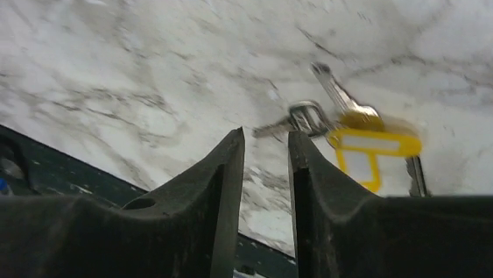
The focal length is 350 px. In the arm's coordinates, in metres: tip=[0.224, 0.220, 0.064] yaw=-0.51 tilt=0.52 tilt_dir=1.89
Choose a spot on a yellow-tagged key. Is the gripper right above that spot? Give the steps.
Yellow-tagged key: pixel (356, 146)
Spot straight below the gripper: (304, 82)
Error right in the picture ≈ 0.034 m
Error up in the picture ≈ -0.032 m
Picture right, in the arm's axes = (cos(yaw), sin(yaw)) = (cos(-0.51), sin(-0.51)) = (0.873, -0.488)
Picture up, in the arm's axes = (-sin(yaw), cos(yaw)) = (0.488, 0.873)
Move = error right × picture right + error up × picture up = 0.034 × (0.873, -0.488) + (-0.032) × (0.488, 0.873) = (0.014, -0.045) m
Target = tip + move = (0.224, 0.220) + (0.014, -0.045) = (0.238, 0.175) m
Length of the move = √(0.014² + (-0.045)²) = 0.047 m
Lined up (within 0.02 m)? 0.047 ≥ 0.02, so no
